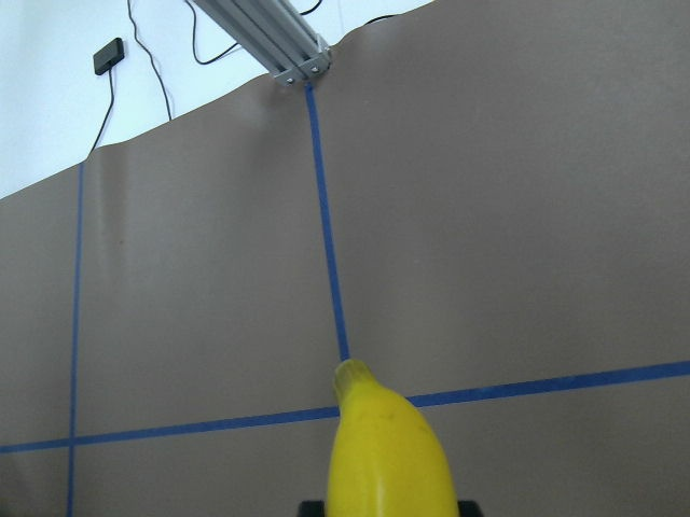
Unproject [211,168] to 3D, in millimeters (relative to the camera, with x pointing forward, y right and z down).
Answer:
(647, -173, -115)

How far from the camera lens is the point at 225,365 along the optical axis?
57.0 cm

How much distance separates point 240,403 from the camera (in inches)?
21.70

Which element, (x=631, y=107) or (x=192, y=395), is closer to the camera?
(x=631, y=107)

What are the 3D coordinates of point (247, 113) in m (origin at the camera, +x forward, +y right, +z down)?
(0.624, -0.123, -0.180)

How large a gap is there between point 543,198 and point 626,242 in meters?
0.076

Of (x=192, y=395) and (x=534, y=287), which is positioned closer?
(x=534, y=287)

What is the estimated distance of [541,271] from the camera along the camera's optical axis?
0.426 meters

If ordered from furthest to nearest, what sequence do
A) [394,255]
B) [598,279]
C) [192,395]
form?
1. [192,395]
2. [394,255]
3. [598,279]

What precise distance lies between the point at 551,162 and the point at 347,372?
34.0 centimetres

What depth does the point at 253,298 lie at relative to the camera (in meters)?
0.569

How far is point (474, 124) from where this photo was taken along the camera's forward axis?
48.3 cm

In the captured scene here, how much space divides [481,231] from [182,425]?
40.6 centimetres

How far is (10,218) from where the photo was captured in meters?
0.832

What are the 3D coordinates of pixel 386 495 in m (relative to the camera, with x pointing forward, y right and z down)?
(0.125, 0.010, 0.060)

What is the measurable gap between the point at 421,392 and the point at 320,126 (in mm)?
310

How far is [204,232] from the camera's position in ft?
2.062

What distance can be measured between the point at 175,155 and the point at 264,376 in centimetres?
33.9

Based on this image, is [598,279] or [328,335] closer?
[598,279]

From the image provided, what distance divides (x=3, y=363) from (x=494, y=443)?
734mm

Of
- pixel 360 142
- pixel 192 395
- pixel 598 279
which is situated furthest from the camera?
pixel 192 395

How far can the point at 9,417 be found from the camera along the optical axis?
28.73 inches

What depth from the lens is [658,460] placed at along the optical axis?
1.192 ft
